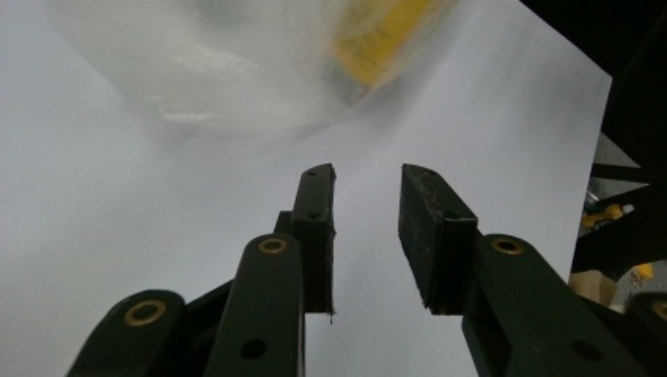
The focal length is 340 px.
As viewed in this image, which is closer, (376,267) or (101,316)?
(101,316)

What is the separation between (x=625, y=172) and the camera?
3.915 ft

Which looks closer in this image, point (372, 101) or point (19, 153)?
point (19, 153)

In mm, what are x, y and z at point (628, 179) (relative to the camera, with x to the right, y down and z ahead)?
(1051, -32, 1207)

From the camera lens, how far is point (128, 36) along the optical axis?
0.202 metres

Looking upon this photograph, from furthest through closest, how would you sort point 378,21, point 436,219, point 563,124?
point 563,124 → point 378,21 → point 436,219

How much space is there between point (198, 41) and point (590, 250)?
512 mm

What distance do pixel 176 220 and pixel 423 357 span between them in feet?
0.526

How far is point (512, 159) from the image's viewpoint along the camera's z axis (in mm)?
288

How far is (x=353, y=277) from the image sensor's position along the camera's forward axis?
20.3 centimetres

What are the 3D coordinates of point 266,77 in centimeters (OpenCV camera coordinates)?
(-4.4, -7.4, 22.6)

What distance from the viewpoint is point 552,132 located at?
32.1 cm

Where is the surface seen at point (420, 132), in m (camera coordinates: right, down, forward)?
(0.067, -0.043, 0.263)

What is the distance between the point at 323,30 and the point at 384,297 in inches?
7.67

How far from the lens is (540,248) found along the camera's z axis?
266 mm

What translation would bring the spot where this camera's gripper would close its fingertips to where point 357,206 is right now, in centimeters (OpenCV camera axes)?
(0.6, 1.0, 10.9)

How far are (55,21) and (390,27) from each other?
0.659 ft

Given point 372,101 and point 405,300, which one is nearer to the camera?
point 405,300

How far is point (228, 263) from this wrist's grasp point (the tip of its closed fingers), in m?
0.103

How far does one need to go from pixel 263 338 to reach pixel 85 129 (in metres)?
0.184

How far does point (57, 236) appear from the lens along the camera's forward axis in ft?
0.521

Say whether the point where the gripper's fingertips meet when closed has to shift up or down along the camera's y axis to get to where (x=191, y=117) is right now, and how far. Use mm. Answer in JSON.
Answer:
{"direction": "up", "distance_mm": 44}

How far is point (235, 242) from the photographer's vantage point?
18.6 centimetres

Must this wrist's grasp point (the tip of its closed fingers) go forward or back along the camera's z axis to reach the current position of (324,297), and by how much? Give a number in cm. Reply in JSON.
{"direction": "back", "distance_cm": 2.9}

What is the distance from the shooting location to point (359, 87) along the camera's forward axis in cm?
25.3

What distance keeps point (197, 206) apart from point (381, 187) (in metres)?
0.117

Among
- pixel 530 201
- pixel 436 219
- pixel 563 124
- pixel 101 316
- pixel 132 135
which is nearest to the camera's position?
pixel 436 219
